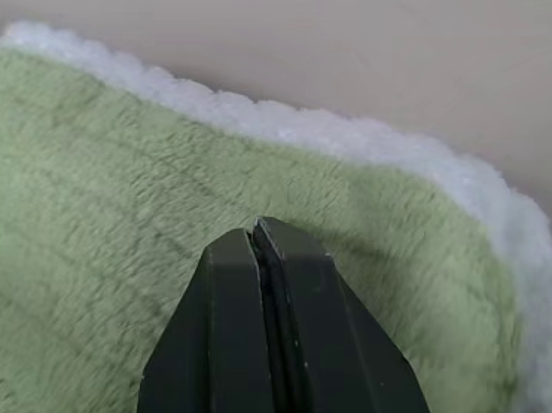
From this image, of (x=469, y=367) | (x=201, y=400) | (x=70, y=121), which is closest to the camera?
(x=201, y=400)

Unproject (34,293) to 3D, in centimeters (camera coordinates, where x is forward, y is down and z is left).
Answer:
(10.3, 1.6, 4.4)

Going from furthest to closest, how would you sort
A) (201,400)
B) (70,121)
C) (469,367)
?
(70,121) → (469,367) → (201,400)

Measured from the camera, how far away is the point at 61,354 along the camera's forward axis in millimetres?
96

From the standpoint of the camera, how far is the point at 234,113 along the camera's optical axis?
0.389 ft

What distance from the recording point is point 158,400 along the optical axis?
6.1 centimetres

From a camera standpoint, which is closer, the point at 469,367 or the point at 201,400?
the point at 201,400

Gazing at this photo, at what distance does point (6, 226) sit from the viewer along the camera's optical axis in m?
0.11

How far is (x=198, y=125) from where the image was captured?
0.12m

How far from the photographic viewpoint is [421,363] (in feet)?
0.29

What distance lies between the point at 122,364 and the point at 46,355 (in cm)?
1.5

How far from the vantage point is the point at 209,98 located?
12.1 centimetres

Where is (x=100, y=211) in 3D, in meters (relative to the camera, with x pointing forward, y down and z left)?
(0.108, 0.001, 0.033)

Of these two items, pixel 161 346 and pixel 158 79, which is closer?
pixel 161 346

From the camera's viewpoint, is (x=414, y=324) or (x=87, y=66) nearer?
(x=414, y=324)

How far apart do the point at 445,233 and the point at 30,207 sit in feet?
0.25

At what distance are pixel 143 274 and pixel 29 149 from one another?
0.135 feet

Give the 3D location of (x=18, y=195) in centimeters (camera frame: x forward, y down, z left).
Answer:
(11.4, -0.2, 5.2)

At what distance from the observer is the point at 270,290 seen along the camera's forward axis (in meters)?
0.07

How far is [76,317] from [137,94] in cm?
5.0

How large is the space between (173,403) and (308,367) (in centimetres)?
1.5

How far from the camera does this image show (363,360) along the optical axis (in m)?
0.07
